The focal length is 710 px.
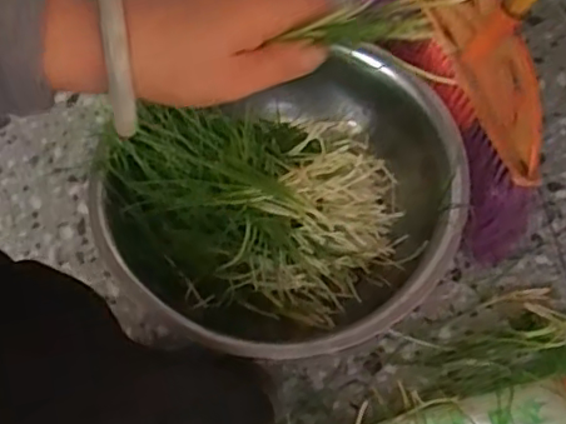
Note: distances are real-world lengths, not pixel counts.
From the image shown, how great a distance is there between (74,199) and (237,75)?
0.483 metres

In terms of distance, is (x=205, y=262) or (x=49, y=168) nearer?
(x=205, y=262)

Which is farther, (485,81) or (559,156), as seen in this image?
(559,156)

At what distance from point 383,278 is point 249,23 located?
40.9cm

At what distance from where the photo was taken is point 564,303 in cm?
70.1

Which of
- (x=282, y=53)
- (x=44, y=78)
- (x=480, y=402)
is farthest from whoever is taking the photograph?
(x=480, y=402)

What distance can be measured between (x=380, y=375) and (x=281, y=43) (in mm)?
421

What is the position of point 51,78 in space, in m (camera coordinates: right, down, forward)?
(-0.103, -0.060, 0.314)

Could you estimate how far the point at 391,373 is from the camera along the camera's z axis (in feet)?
2.231

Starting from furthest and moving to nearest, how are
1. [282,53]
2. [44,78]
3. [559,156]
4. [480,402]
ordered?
[559,156], [480,402], [282,53], [44,78]

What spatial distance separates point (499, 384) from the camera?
67.2 cm

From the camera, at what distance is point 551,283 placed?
0.711 meters

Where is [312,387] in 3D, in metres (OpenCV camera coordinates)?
(0.028, 0.166, 0.678)

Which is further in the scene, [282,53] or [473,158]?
[473,158]

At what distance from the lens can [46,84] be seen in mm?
317

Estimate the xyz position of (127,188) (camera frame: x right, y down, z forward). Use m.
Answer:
(-0.144, -0.022, 0.656)

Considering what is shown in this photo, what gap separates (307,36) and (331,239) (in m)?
0.351

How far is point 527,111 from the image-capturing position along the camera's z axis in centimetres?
65.8

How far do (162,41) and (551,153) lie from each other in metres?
0.570

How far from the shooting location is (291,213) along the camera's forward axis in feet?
2.119

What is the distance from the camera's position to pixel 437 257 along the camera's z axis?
620 millimetres

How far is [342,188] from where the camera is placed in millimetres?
669

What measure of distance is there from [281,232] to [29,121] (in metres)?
0.352
